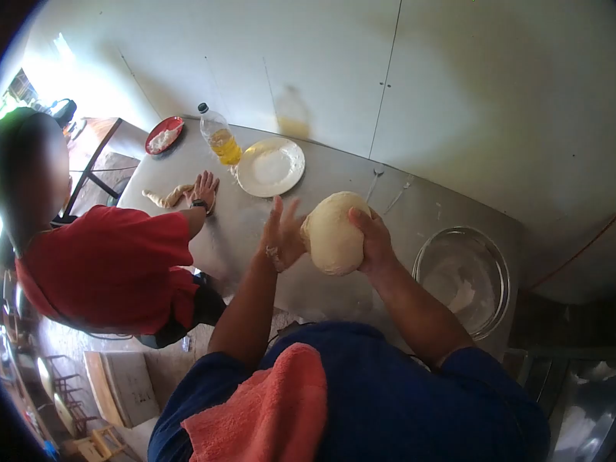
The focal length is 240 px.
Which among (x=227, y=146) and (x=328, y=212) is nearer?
(x=328, y=212)

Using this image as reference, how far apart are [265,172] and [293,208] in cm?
39.7

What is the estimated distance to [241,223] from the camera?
836mm

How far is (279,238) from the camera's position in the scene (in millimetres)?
445

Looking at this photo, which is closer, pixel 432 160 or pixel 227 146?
pixel 432 160

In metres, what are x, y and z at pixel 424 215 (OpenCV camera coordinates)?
(0.406, -0.053, 0.760)

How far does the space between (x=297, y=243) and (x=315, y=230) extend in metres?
0.114

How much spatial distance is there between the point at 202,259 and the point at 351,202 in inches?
24.64

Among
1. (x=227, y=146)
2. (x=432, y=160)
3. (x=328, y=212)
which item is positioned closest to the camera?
(x=328, y=212)

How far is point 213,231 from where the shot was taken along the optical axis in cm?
85.5

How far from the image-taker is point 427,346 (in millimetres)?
353

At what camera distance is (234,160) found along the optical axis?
2.791 feet

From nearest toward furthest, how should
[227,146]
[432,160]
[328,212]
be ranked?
[328,212], [432,160], [227,146]

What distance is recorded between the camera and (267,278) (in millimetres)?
435

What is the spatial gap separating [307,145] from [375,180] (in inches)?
11.13

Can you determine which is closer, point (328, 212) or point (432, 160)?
point (328, 212)

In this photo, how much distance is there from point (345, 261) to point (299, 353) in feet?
0.594

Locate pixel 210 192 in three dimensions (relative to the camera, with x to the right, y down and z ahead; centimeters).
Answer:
(-36.7, -13.9, 82.2)

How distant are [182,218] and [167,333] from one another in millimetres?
383

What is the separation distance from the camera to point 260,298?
419 millimetres

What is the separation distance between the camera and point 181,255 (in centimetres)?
50.8

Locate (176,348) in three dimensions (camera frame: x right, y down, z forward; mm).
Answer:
(-1023, 881, 1438)

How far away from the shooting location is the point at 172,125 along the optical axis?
3.247 feet
